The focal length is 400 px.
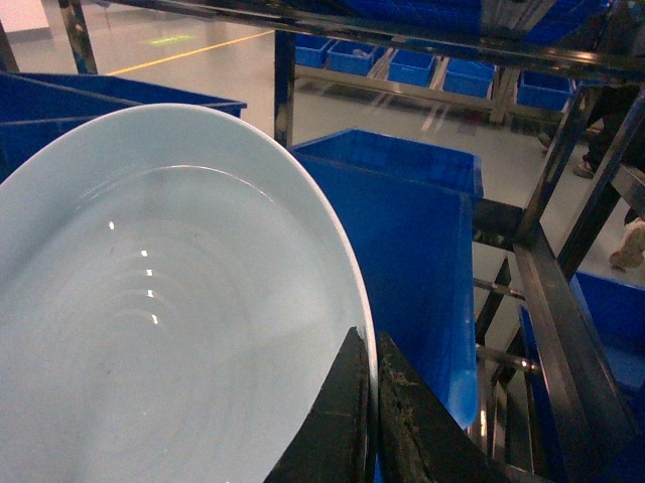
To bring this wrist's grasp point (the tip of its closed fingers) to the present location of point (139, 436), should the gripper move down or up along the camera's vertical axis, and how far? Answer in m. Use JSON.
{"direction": "down", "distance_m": 0.034}

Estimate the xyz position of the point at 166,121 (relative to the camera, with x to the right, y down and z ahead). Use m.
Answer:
(-0.052, -0.043, 0.132)

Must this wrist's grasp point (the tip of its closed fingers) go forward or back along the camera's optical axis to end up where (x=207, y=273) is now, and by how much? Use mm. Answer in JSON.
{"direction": "forward", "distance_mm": 34}

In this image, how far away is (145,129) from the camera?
135 mm

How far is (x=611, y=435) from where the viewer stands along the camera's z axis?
432 millimetres

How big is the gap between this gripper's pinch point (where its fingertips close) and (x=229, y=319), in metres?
0.05

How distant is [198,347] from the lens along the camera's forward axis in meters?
0.13

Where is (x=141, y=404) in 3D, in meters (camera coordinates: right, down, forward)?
(-0.059, 0.049, 0.128)

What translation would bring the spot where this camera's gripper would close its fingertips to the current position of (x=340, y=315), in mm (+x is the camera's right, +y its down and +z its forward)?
(-6, -6, 3)

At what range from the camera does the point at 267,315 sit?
0.12m

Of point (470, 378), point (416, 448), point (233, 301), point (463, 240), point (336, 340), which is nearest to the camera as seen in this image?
point (416, 448)

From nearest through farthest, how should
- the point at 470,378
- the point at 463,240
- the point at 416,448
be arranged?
1. the point at 416,448
2. the point at 470,378
3. the point at 463,240

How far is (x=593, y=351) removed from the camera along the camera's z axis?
543mm

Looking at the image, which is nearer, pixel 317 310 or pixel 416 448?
pixel 416 448

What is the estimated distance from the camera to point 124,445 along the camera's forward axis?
12.4 centimetres

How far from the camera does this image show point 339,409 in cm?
7.1

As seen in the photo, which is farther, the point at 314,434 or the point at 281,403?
the point at 281,403

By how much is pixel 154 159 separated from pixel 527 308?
0.73 m

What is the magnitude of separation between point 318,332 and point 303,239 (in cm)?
2.7

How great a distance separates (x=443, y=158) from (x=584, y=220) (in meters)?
0.34

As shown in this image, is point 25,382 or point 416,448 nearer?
point 416,448

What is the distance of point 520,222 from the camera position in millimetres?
956

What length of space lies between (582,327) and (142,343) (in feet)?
2.12

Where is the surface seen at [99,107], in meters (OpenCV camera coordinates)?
(-0.466, -0.296, 0.826)

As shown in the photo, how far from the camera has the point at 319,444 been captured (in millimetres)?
65
